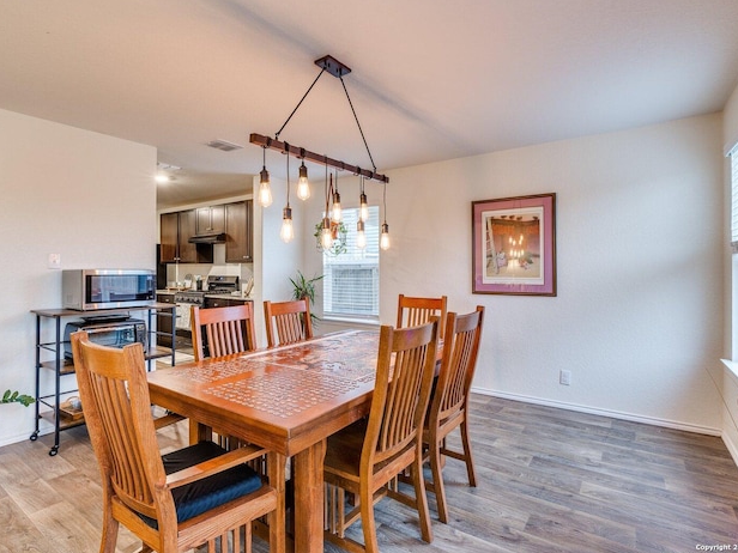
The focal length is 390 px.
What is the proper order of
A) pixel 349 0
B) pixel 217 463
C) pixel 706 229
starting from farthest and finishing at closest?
pixel 706 229 > pixel 349 0 > pixel 217 463

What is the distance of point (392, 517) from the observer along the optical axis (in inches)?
80.3

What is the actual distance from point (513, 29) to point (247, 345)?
7.77 feet

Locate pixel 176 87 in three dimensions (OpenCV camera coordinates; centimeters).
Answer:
(-120, -118, 243)

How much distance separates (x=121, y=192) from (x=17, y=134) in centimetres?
76

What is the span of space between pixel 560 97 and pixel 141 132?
322 cm

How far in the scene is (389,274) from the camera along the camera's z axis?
452cm

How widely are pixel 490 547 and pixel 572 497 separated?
68 centimetres

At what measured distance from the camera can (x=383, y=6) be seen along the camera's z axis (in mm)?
1699

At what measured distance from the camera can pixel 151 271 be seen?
3420 mm

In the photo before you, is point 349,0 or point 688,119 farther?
point 688,119

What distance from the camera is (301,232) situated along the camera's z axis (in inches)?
207

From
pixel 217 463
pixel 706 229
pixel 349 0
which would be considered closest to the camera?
pixel 217 463

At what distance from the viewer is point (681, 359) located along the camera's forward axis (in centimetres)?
302

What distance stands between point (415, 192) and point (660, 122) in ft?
7.24

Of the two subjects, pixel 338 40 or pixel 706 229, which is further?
pixel 706 229

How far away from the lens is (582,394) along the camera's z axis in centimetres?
342

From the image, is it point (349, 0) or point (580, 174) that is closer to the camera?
point (349, 0)

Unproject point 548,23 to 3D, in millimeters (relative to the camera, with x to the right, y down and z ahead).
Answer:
(834, -1181, 1806)

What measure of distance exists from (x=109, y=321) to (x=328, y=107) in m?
2.41

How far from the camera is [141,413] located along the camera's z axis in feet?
3.77

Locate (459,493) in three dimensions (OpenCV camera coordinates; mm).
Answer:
(516, 1239, 2237)

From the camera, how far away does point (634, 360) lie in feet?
10.5
